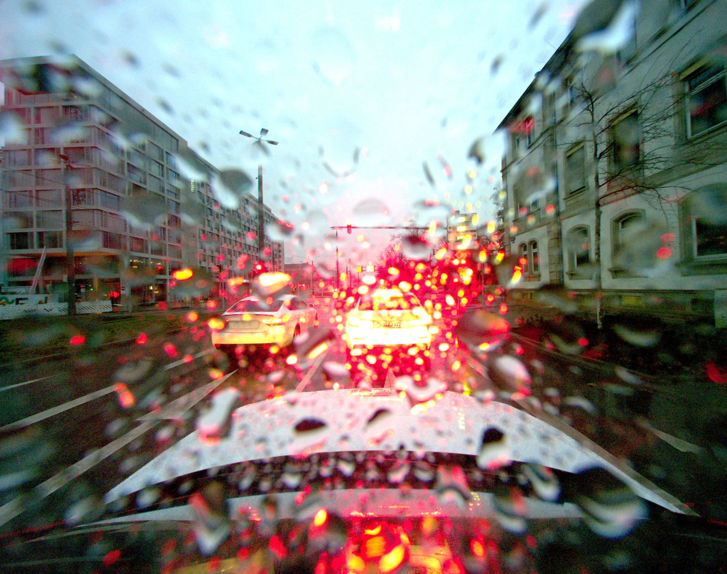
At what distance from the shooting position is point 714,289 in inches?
289

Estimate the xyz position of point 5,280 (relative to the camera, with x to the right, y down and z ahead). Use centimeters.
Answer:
(-6115, -83, 4583)

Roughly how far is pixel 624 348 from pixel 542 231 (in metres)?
11.5

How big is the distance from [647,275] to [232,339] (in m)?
13.2

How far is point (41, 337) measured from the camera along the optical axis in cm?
1020

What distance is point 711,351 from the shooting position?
4.77 m

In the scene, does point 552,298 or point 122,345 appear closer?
point 122,345

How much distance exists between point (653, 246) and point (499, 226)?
7418 millimetres

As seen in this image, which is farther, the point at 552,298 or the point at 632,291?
the point at 552,298

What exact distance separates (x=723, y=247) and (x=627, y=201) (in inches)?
131

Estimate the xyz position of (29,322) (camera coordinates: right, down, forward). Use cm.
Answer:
(-2204, 236, 1768)

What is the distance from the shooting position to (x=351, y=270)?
70.1 m

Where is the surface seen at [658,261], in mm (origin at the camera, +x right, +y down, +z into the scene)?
(9765, -809, 9172)

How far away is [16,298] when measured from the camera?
26.2 meters

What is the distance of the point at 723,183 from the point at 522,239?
9.71 m

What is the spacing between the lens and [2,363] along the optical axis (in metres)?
5.62

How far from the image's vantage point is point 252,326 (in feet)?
19.3

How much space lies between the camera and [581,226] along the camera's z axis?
491 inches

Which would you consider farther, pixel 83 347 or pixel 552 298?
pixel 552 298

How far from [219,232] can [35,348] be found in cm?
6916

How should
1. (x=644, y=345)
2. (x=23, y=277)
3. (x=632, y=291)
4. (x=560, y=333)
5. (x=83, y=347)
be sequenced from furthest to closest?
(x=23, y=277)
(x=632, y=291)
(x=83, y=347)
(x=560, y=333)
(x=644, y=345)

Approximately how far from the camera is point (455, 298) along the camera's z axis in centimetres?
509

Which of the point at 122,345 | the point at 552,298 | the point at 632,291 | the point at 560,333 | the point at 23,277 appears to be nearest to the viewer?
the point at 560,333
